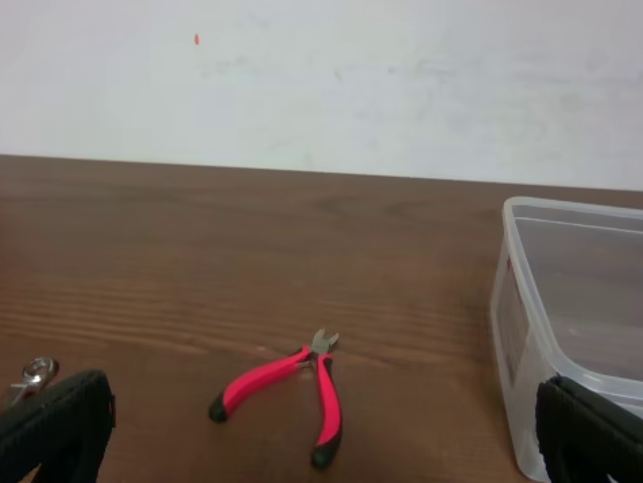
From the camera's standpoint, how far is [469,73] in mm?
521

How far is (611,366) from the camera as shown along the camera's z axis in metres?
0.328

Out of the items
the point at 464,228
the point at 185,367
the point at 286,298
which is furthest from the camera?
the point at 464,228

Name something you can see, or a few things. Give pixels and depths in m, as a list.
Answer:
- white wall (363,80): 0.535 m
- container (622,213): 0.328 m
- red pliers (256,379): 0.295 m
- wrench (28,377): 0.296 m

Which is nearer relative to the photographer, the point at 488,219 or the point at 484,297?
the point at 484,297

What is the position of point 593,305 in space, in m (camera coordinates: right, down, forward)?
(0.234, 0.055, 0.370)

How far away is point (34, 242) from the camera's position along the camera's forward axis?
1.441ft

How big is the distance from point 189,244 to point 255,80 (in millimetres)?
234

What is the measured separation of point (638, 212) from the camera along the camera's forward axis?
1.081 feet

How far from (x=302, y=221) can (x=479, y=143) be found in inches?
10.27

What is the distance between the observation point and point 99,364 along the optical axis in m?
0.310

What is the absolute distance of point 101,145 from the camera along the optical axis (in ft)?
2.016

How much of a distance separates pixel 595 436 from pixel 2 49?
72.0 cm

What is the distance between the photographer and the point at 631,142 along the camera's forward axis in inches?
21.79

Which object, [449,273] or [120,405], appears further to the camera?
[449,273]

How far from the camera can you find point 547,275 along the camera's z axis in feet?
1.178

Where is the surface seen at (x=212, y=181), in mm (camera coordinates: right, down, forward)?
(-143, -79, 576)

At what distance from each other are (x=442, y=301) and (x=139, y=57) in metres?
0.467
